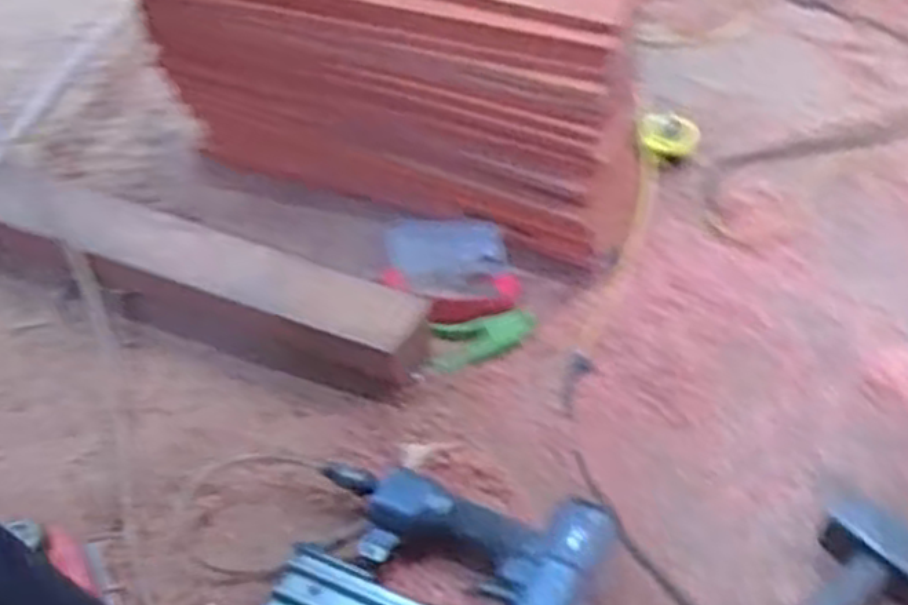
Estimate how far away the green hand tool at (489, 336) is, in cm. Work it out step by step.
Edge pixels: (432, 352), (532, 333)
Physical size parallel to the image plane ≈ 10.7 cm
Size in pixels = sqrt((532 - 432)^2 + (352 - 333)^2) = 102 px
Focal length ≈ 1040 px
Distance from the camera = focal length * physical size / size in pixels = 1040 * 10.7 / 102 = 109.1 cm
